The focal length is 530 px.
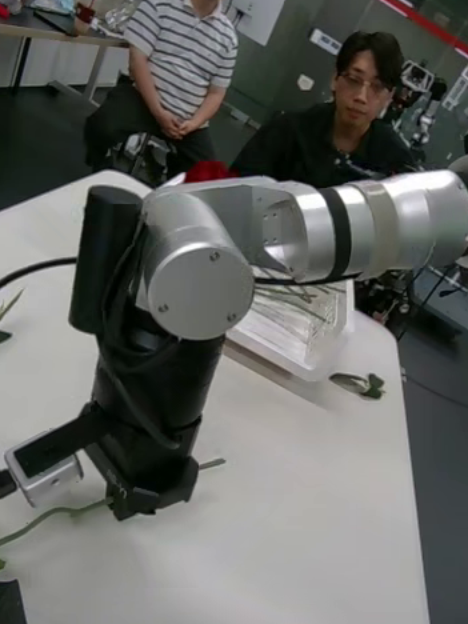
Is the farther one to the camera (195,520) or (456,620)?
(456,620)

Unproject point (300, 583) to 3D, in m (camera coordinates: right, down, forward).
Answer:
(0.066, 0.272, 0.507)

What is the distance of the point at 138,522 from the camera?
484 mm

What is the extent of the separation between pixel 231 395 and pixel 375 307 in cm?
65.0

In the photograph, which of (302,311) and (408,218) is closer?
(408,218)

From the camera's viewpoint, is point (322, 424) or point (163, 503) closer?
point (163, 503)

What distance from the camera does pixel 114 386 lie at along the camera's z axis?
36.8 centimetres

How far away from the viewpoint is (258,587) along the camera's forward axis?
482mm

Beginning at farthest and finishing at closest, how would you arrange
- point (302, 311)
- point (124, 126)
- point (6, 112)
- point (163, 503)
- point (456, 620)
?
point (6, 112), point (124, 126), point (456, 620), point (302, 311), point (163, 503)

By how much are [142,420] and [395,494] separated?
46.9cm

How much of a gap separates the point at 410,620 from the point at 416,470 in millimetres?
1774

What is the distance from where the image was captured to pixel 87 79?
13.664ft

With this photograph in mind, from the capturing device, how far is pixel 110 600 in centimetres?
41.4

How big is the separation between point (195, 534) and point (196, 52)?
87.77 inches

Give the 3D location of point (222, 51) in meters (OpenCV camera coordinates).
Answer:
(-0.050, -1.135, 2.314)

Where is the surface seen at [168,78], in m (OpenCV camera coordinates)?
(-0.282, -1.018, 2.321)

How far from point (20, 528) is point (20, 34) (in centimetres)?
192.9

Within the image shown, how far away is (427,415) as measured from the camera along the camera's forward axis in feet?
8.500

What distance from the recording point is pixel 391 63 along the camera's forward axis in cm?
116.8

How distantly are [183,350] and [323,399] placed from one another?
1.637ft

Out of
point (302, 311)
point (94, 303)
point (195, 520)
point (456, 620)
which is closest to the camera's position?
point (94, 303)

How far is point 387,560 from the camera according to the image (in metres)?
0.585

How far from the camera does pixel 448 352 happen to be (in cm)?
340.1
